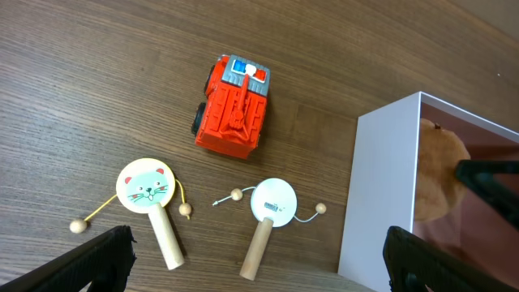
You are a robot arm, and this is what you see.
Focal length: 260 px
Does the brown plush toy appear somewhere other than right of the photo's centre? no
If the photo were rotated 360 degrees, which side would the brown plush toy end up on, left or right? right
